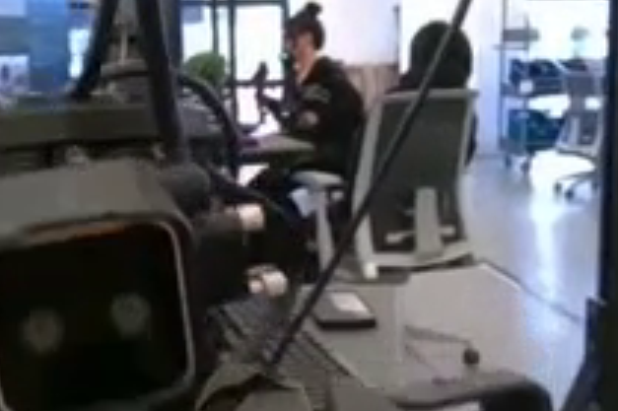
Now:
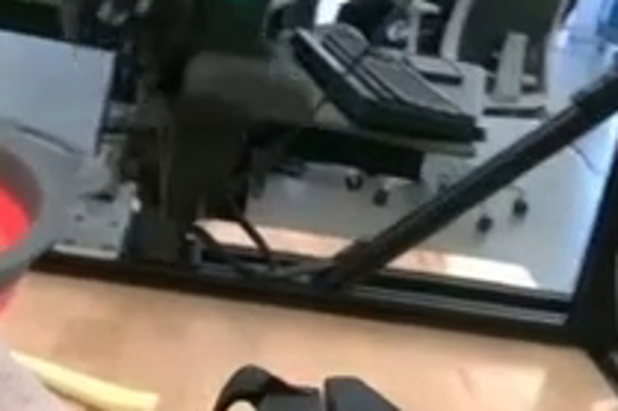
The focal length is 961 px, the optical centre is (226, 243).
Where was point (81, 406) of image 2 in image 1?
out of view
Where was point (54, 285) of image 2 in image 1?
out of view
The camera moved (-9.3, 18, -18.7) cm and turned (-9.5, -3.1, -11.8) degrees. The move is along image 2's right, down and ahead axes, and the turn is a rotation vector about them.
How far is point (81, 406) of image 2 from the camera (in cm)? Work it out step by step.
Same point in image 1: out of view, so can't triangulate
Depth ≈ 59.6 cm
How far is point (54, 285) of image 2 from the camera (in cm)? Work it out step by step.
Same point in image 1: out of view, so can't triangulate
Depth ≈ 74.8 cm
